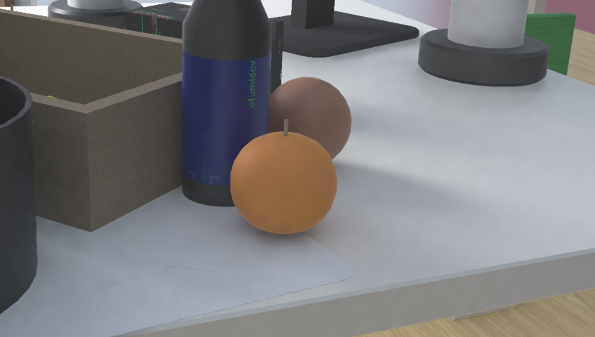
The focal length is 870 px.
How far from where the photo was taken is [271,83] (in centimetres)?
81.1

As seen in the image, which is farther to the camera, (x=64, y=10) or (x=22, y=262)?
(x=64, y=10)

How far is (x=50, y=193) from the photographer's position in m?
0.534

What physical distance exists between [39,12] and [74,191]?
712 mm

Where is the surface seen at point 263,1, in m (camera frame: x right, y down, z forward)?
(-0.052, -0.256, 1.334)

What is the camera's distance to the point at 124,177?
54.6cm

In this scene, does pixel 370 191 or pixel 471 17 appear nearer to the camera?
pixel 370 191

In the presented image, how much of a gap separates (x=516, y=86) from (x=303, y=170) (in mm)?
471

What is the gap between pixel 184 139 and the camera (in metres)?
0.575

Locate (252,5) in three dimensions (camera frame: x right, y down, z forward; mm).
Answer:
(-28, -102, 543)

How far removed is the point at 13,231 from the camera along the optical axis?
16.99 inches

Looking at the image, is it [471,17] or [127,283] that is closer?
[127,283]

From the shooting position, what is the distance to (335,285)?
18.86 inches

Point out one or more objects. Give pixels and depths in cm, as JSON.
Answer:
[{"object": "ball", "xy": [311, 112], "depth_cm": 61.4}]

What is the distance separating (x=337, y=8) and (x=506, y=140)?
61.5cm

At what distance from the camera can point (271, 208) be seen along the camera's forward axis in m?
0.508

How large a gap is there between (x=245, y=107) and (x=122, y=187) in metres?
0.092

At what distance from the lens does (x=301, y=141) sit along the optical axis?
0.521 meters
